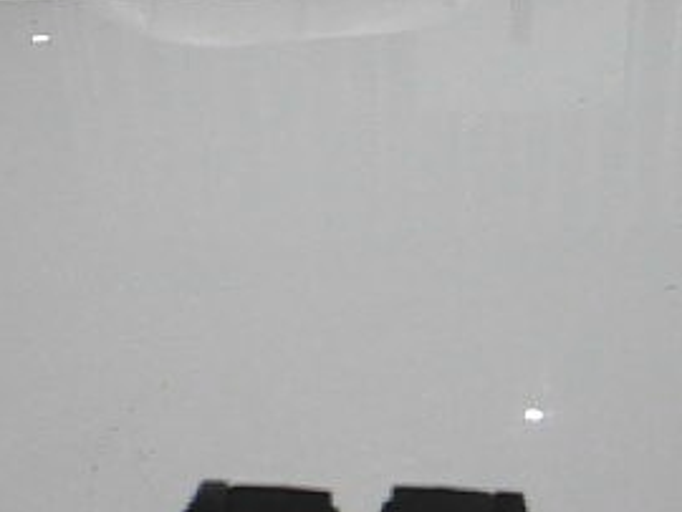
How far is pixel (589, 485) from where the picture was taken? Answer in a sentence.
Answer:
It's about 14.8 in away.
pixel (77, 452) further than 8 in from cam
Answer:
Yes
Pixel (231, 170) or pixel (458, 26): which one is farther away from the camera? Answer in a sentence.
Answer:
Pixel (458, 26) is the more distant one.
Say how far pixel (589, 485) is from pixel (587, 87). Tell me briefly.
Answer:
About 13.6 in apart.
